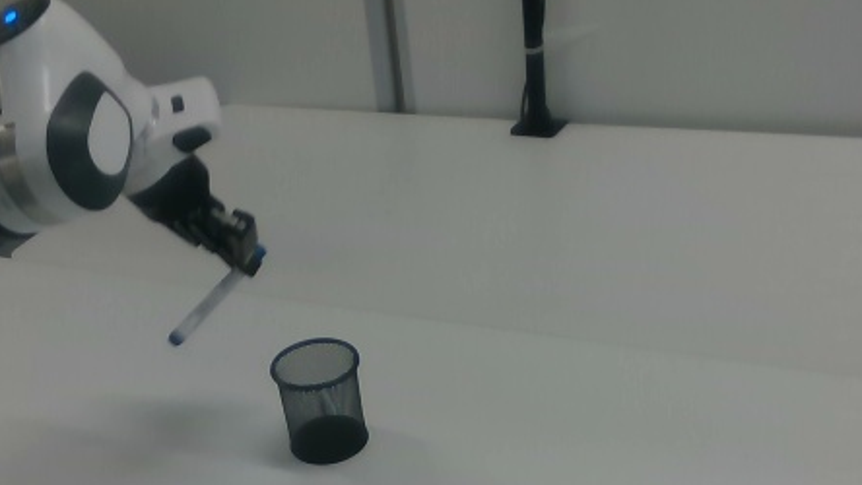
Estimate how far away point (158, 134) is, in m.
1.01
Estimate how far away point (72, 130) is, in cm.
90.1
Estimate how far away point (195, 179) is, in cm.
107.5
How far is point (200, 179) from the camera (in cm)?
108.1
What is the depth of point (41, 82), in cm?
91.1
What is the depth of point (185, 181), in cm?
106.5
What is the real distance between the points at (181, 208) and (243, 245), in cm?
7.3
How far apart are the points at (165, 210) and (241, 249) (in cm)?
8.6
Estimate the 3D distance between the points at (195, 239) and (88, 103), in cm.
25.4
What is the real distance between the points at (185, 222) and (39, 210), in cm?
22.9
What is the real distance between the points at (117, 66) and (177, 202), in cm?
14.0
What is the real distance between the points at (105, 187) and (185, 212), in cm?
15.9
